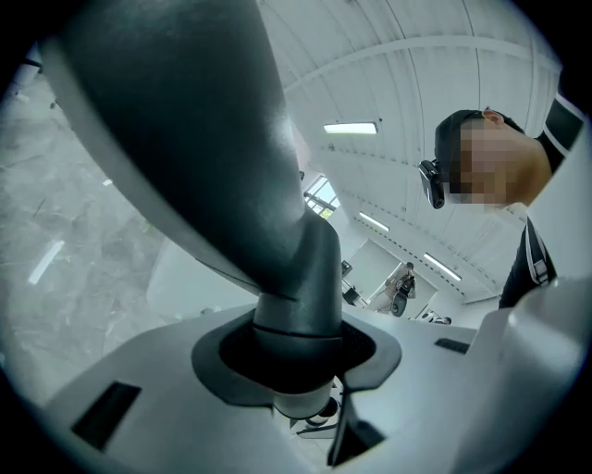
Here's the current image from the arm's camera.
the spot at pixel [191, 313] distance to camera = 0.50 m.
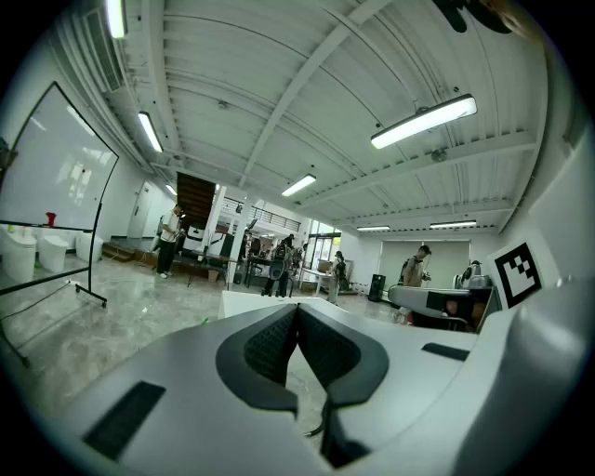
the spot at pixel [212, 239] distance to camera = 3.94 m.
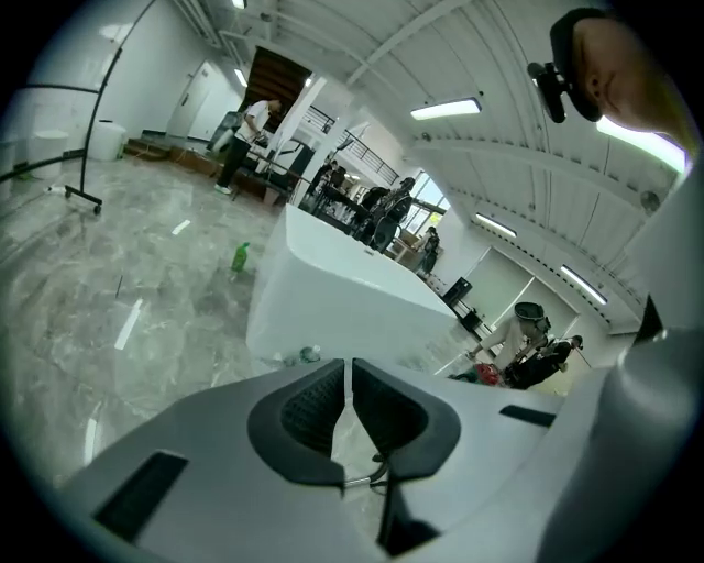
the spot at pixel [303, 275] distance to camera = 0.52 m.
